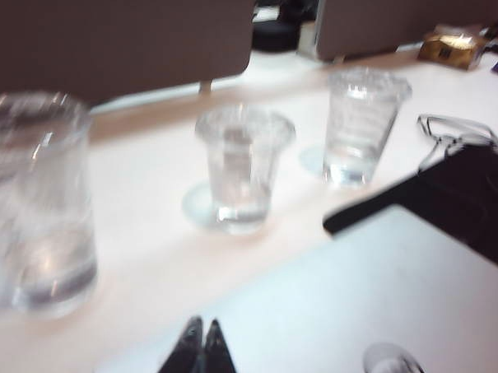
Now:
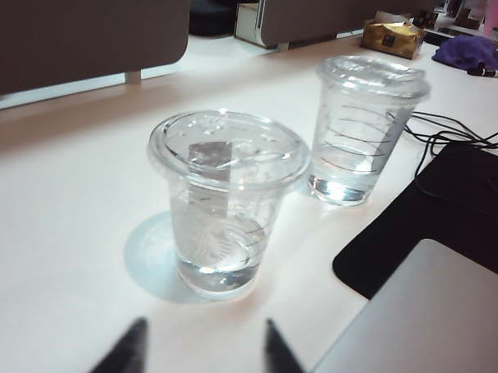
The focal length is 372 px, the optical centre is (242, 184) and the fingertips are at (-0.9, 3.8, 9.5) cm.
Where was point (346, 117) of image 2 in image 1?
[347, 115]
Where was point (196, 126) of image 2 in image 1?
[226, 117]
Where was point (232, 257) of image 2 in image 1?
[244, 201]
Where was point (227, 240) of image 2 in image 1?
[241, 188]
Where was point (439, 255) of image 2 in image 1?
[402, 219]
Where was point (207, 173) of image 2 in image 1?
[228, 140]
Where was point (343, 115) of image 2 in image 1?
[345, 114]
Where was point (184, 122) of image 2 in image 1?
[220, 114]
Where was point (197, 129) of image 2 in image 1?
[227, 119]
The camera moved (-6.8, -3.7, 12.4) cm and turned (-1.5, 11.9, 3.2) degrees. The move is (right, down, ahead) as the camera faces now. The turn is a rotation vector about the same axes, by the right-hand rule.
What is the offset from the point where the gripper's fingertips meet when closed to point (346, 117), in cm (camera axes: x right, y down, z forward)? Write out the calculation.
Same point in image 1: (347, 115)
Lens distortion: small
Corrected for the turn = (347, 115) rotated by (1.5, -11.9, -3.2) degrees = (263, 104)
Parallax in x = 263 − 346 = -83 px
Pixels from centre = 263 − 242 = 21 px
Depth = (focal length × move right − pixels from centre × move ahead) ÷ parallax = (372 × (-6.8) − 21 × 12.4) ÷ (-83) = (-2529.6 − 260.4) ÷ (-83) = -2790 ÷ (-83) = 33.6 cm
Right of the camera = (x − centre x) × depth ÷ focal length = (346 − 242) × 33.6 ÷ 372 = 9.4 cm
Down from the camera = (y − centre y) × depth ÷ focal length = (117 − 184) × 33.6 ÷ 372 = -6.1 cm
Offset = (right, down, depth) − fingertips = (9.4, -6.1, 33.6) − (-0.9, 3.8, 9.5) = (10.3, -9.9, 24.1) cm
Between the fingers? no
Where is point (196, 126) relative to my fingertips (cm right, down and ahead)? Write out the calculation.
Same point in image 1: (226, 117)
Lens distortion: small
Corrected for the turn = (226, 117) rotated by (1.5, -11.9, -3.2) degrees = (142, 108)
Parallax in x = 142 − 196 = -54 px
Pixels from centre = 142 − 242 = -100 px
Depth = (focal length × move right − pixels from centre × move ahead) ÷ parallax = (372 × (-6.8) − (-100) × 12.4) ÷ (-54) = (-2529.6 − (-1240)) ÷ (-54) = -1289.6 ÷ (-54) = 23.9 cm
Right of the camera = (x − centre x) × depth ÷ focal length = (196 − 242) × 23.9 ÷ 372 = -3.0 cm
Down from the camera = (y − centre y) × depth ÷ focal length = (126 − 184) × 23.9 ÷ 372 = -3.7 cm
Offset = (right, down, depth) − fingertips = (-3.0, -3.7, 23.9) − (-0.9, 3.8, 9.5) = (-2.1, -7.5, 14.4) cm
Between the fingers? no
